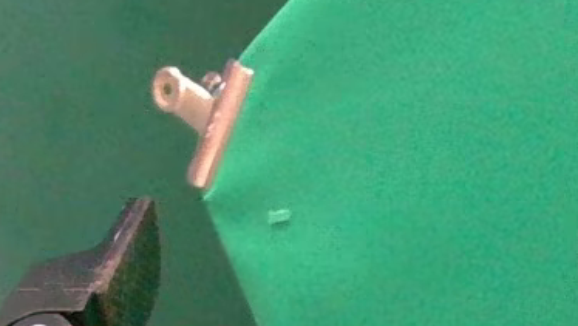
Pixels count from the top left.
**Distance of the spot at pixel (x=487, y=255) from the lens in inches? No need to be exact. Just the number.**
11

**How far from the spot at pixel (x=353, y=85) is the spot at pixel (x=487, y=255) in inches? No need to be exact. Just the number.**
4

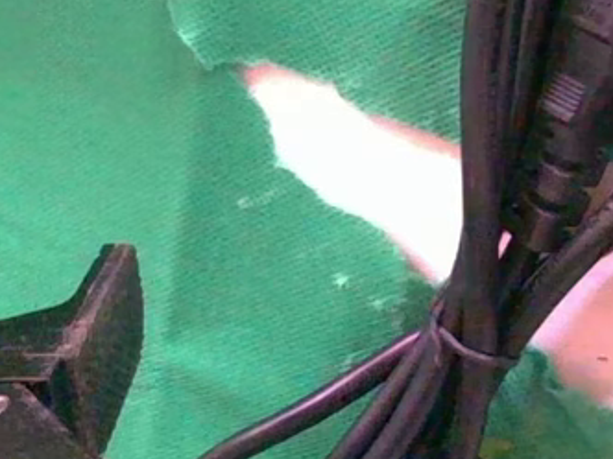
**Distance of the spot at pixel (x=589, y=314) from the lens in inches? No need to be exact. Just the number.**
6

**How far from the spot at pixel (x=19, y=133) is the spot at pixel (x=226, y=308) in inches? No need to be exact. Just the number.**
3

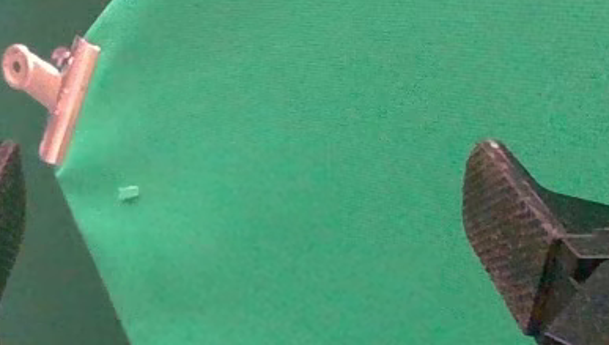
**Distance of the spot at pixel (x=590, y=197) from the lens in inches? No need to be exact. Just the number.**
9

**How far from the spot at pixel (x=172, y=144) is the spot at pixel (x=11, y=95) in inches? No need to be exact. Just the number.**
5

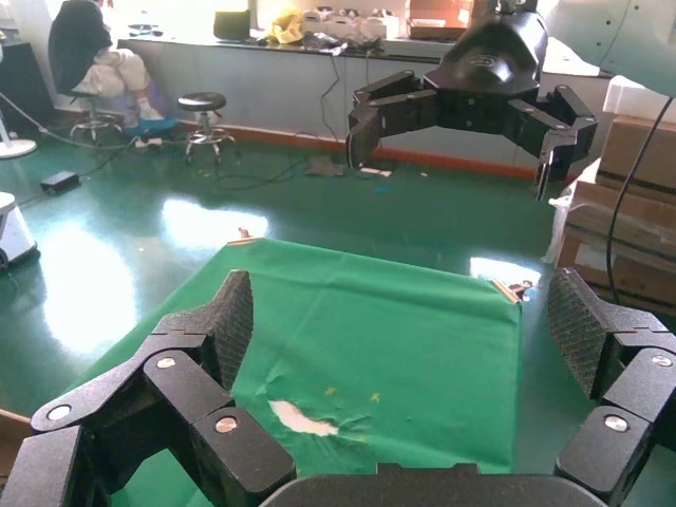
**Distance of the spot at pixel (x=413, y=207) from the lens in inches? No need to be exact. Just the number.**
117

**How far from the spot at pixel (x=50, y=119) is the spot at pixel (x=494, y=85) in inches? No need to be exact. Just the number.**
197

